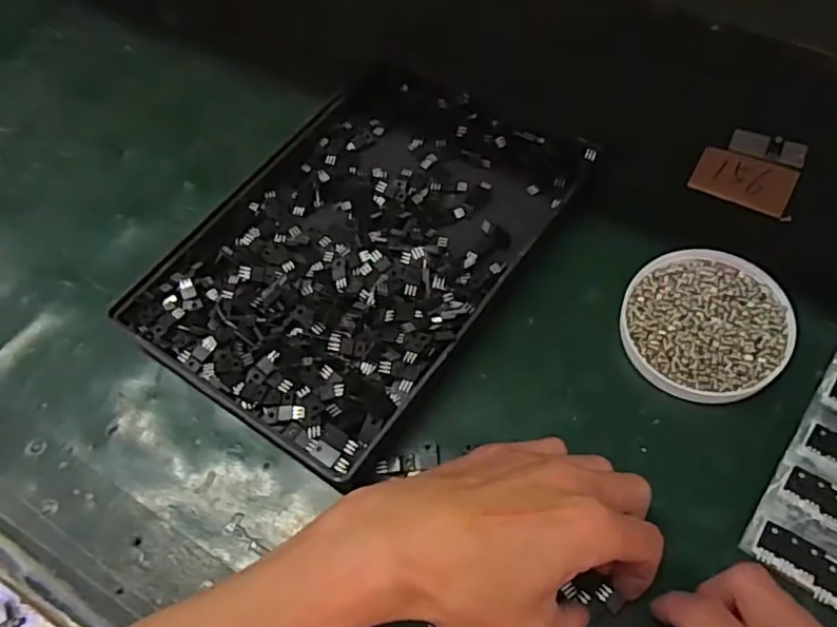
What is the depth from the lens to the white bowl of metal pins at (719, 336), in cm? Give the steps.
Edges: (619, 326), (797, 326)
Physical span parallel to the image plane ≈ 10.8 cm
Apparent span = 797 - 619 = 178 px
Focal length ≈ 630 px
Depth = focal length · physical span / apparent span = 630 · 10.8 / 178 = 38.2 cm
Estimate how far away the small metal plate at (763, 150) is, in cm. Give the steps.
Edges: (730, 138), (805, 158)
Physical span parallel to the image plane ≈ 5.6 cm
Apparent span = √((805 - 730)² + (158 - 138)²) = 78 px
Depth = focal length · physical span / apparent span = 630 · 5.6 / 78 = 45.2 cm
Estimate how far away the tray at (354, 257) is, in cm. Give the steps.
Edges: (468, 96), (224, 408)
Physical span parallel to the image plane ≈ 26.2 cm
Apparent span = √((468 - 224)² + (408 - 96)²) = 396 px
Depth = focal length · physical span / apparent span = 630 · 26.2 / 396 = 41.7 cm
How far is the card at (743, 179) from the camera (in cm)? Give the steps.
Edges: (697, 162), (792, 196)
Physical span parallel to the image plane ≈ 7.0 cm
Apparent span = √((792 - 697)² + (196 - 162)²) = 101 px
Depth = focal length · physical span / apparent span = 630 · 7.0 / 101 = 43.7 cm
